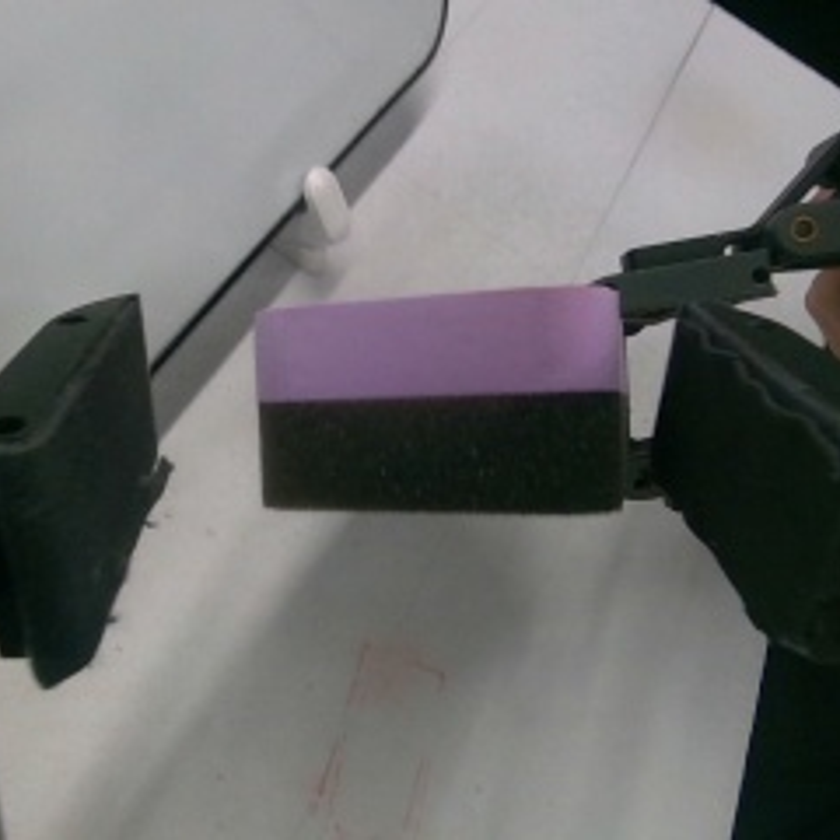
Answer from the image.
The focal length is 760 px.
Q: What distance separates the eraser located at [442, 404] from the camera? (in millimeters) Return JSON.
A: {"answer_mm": 126}
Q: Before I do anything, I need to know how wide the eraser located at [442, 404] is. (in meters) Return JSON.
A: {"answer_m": 0.036}
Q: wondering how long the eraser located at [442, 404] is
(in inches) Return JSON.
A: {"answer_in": 2.2}
